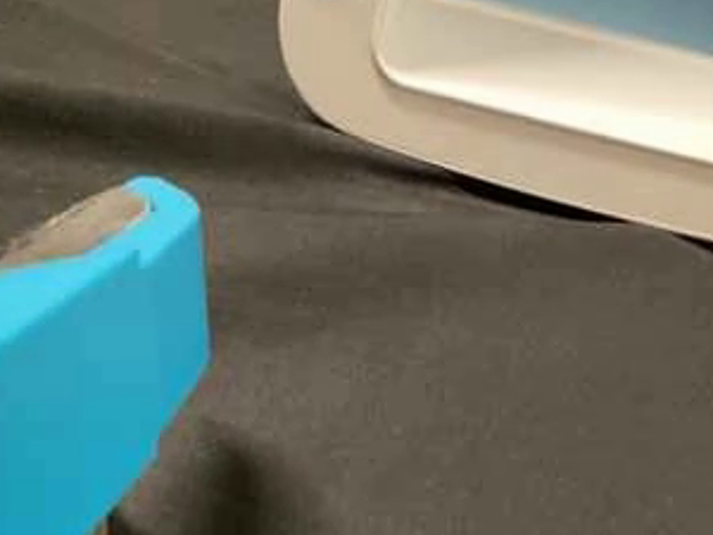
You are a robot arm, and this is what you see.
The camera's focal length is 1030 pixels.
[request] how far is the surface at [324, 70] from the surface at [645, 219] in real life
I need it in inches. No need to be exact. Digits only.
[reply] 4
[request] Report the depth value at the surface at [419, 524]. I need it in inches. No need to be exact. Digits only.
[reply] 9
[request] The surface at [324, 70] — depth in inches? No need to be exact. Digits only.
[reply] 13
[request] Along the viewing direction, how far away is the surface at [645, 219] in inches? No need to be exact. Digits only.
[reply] 13
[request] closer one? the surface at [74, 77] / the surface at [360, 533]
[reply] surface at [360, 533]
